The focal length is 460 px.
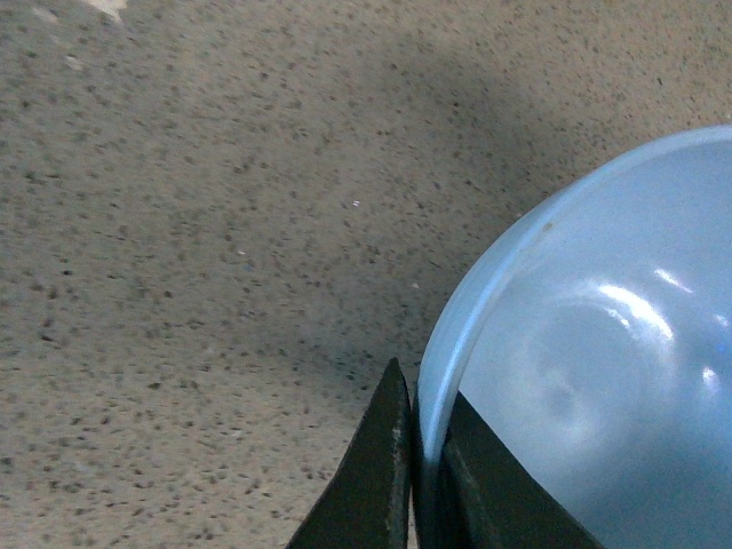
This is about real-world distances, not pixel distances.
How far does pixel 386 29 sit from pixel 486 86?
0.048 metres

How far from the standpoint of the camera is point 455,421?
0.256ft

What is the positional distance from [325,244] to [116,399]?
81 millimetres

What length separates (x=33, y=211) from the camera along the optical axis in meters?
0.135

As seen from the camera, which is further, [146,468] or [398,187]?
[398,187]

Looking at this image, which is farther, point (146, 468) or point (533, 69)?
point (533, 69)

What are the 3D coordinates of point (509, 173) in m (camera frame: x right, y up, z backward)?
(0.060, 0.045, -0.189)

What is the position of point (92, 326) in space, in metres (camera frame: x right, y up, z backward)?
(-0.082, -0.013, -0.136)

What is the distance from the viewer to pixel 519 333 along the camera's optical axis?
13.1 centimetres

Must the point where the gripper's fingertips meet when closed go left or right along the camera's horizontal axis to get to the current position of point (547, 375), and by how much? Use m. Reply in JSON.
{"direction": "right", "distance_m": 0.045}

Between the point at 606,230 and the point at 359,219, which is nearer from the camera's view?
the point at 606,230

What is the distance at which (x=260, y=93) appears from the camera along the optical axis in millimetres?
161

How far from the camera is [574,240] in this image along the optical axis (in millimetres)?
120

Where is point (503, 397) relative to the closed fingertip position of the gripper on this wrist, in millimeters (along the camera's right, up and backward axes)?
(31, -12, -30)

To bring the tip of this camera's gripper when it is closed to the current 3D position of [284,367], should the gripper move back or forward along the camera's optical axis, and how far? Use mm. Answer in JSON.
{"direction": "forward", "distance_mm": 49}

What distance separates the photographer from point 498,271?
0.075 m

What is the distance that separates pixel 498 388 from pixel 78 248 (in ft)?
0.431

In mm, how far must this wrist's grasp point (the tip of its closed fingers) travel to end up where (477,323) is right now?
32

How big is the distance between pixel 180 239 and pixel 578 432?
0.139 metres

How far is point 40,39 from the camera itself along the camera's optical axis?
0.142 m

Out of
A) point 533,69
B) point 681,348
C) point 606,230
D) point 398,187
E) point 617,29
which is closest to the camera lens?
point 606,230

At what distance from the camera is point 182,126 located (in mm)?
151

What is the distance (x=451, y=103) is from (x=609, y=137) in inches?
3.20

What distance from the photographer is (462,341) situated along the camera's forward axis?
0.246 ft

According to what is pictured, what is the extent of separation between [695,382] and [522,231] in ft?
0.348

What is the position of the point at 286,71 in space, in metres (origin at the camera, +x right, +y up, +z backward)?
(-0.029, 0.076, -0.165)

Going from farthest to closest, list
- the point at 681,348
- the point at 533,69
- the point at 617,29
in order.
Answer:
1. the point at 617,29
2. the point at 533,69
3. the point at 681,348
